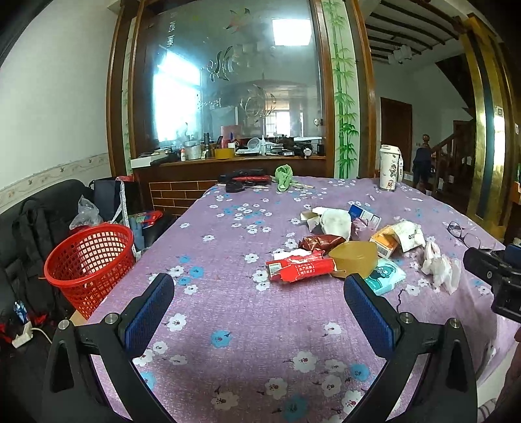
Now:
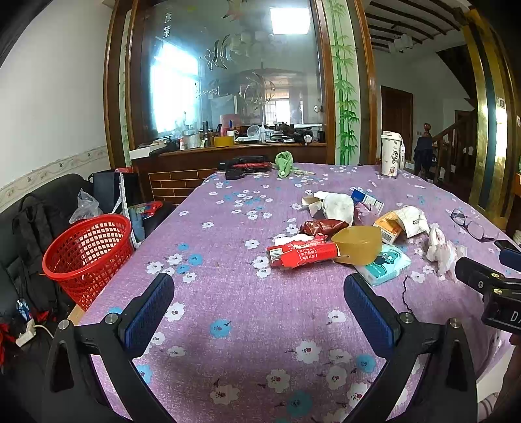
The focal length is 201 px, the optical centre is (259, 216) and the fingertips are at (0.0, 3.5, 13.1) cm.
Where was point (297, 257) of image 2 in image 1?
[295, 272]
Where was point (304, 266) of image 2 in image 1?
[302, 280]
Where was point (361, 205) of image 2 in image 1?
[358, 220]
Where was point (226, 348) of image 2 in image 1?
[227, 357]
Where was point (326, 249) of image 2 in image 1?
[323, 264]
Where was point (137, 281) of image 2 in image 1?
[140, 291]
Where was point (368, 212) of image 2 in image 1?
[365, 227]
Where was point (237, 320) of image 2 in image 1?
[236, 331]
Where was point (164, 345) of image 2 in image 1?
[166, 354]
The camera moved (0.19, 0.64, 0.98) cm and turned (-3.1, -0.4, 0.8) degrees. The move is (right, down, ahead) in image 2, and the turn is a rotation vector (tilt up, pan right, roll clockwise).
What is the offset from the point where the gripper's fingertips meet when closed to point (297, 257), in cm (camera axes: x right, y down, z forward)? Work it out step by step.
Match in image 1: (295, 272)
Lens distortion: small
Without the rotation = (295, 272) rotated by (3.1, 0.4, -0.8) degrees = (297, 260)
Parallax in y = 260 - 257 = 3 px, too small to triangulate
Depth by eye ≈ 21.5 cm
Right of the camera ≈ 4.3 cm
Down from the camera ≈ 4.6 cm
From the fingertips = (right, down, depth) - fingertips = (4.3, 4.6, 21.5) - (0.0, 3.5, 13.1) = (4.3, 1.1, 8.4) cm
Would closing now pinch that exact spot? no
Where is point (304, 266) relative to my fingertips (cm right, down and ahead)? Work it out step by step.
Match in image 1: (302, 280)
Lens distortion: small
Without the rotation = (302, 280) rotated by (3.1, 0.4, -0.8) degrees = (304, 268)
Parallax in y = 268 - 266 = 2 px, too small to triangulate
Depth by eye ≈ 25.4 cm
Right of the camera ≈ 6.0 cm
Down from the camera ≈ 6.6 cm
From the fingertips = (right, down, depth) - fingertips = (6.0, 6.6, 25.4) - (0.0, 3.5, 13.1) = (6.0, 3.1, 12.3) cm
Would closing now pinch that exact spot? no
